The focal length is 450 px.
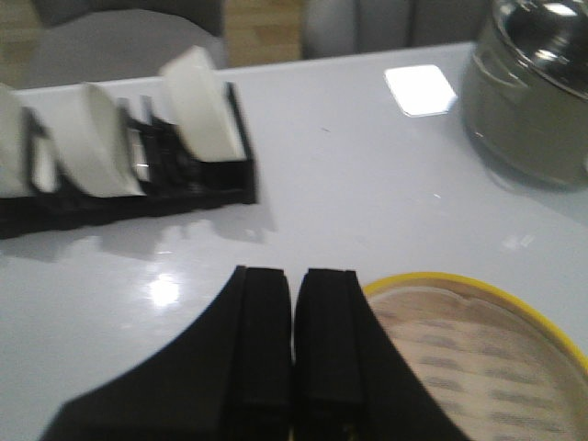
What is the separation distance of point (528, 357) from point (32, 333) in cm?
43.4

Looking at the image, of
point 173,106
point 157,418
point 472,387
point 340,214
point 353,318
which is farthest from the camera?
point 340,214

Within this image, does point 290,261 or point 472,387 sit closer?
point 472,387

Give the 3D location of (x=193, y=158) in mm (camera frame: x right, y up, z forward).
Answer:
(-121, 50, 538)

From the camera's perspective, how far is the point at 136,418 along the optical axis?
0.207ft

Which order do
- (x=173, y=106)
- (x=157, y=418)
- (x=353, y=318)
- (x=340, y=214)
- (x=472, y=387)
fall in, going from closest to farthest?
(x=157, y=418), (x=353, y=318), (x=472, y=387), (x=173, y=106), (x=340, y=214)

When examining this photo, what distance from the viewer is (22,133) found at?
0.466m

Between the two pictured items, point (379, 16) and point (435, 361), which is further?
point (379, 16)

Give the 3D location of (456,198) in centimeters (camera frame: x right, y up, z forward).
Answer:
(20.3, 0.1, 56.8)

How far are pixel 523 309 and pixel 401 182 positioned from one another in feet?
0.832

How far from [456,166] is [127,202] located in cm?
41.2

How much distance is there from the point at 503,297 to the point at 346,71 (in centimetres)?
44.1

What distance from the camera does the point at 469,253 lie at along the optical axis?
523 mm

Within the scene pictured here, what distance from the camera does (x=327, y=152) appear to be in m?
0.592

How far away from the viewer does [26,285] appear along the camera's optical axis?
453 millimetres

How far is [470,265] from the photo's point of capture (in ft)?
1.687

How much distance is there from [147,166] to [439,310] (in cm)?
34.4

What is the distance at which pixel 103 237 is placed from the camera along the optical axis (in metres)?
0.491

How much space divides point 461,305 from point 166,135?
374 mm

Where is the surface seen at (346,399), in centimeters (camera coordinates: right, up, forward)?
(0.8, -3.2, 7.4)

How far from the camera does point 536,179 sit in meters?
0.597

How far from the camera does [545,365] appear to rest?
340 mm

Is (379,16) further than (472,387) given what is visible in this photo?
Yes
